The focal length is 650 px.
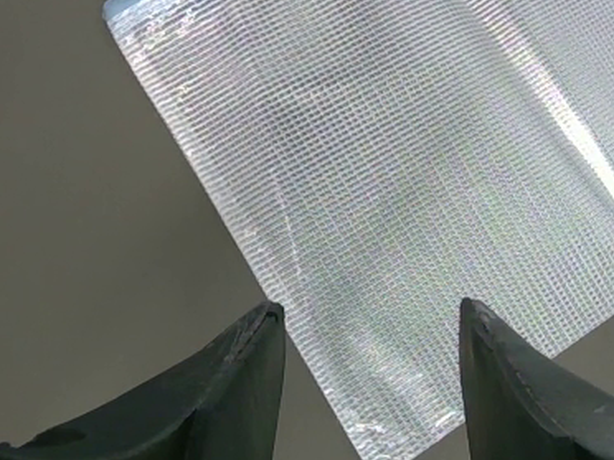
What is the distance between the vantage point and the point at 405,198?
297 mm

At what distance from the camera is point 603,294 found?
303mm

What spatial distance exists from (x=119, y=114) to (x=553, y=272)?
212mm

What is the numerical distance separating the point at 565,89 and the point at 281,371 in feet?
0.789

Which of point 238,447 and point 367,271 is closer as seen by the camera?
point 238,447

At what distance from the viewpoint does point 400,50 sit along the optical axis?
308 mm

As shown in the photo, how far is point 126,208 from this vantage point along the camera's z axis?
0.919ft

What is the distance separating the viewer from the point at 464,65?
0.312 meters

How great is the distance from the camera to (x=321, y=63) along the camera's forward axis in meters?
0.301

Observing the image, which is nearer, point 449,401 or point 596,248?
point 449,401

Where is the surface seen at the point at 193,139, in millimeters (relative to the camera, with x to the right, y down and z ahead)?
(-49, -40, 288)

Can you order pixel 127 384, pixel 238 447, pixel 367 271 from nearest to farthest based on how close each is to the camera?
pixel 238 447 → pixel 127 384 → pixel 367 271

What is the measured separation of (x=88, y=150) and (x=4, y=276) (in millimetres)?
61

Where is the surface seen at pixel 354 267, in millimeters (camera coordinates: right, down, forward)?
(21, 17, 289)

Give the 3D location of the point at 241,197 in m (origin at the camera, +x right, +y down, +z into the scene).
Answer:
(-0.028, -0.014, 0.287)

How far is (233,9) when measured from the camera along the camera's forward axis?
299mm

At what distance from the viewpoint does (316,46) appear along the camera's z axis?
30.2 cm

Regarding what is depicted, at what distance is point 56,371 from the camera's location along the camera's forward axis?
266 mm

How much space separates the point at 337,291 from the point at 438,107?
10.1cm

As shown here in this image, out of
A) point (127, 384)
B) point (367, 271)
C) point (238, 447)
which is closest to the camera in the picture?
point (238, 447)

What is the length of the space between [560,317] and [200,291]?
6.60 inches

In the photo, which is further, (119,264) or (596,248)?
(596,248)

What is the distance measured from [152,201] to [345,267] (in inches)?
3.47
